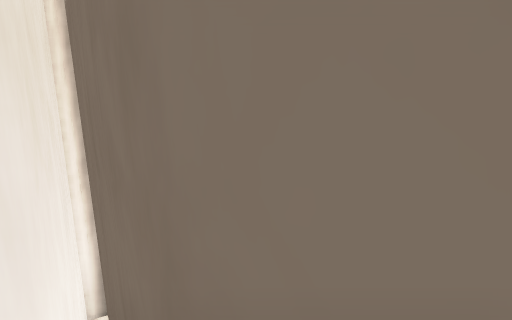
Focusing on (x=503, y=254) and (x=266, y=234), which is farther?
(x=266, y=234)

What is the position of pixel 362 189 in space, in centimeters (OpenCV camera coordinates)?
(3.5, 1.0, 12.8)

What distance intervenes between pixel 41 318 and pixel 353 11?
1.877ft

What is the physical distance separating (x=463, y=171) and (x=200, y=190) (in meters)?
0.225

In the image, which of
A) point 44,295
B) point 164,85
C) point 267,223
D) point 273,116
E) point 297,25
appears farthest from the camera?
point 44,295

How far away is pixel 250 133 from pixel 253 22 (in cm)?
5.4

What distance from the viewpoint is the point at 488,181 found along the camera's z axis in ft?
0.290

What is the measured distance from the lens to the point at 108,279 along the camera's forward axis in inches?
82.25

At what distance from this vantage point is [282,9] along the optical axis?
15.9 cm

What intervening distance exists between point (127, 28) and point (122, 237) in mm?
615

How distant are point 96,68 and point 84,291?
255.6cm

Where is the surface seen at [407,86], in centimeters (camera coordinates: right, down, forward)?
(4.1, -2.0, 10.6)

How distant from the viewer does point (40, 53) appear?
1.483 meters

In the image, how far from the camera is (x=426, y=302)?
0.109 meters

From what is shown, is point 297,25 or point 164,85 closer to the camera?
point 297,25

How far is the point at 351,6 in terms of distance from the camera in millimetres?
122

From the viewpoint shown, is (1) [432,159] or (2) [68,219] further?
(2) [68,219]

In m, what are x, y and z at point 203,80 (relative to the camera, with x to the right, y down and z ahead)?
(-0.035, -0.053, 0.260)

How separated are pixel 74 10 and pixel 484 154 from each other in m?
2.004

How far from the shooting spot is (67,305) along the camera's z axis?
3.458 feet

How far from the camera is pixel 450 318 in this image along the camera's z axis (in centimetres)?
10.3

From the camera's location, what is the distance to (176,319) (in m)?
0.455

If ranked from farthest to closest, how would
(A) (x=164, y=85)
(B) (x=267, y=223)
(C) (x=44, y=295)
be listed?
1. (C) (x=44, y=295)
2. (A) (x=164, y=85)
3. (B) (x=267, y=223)
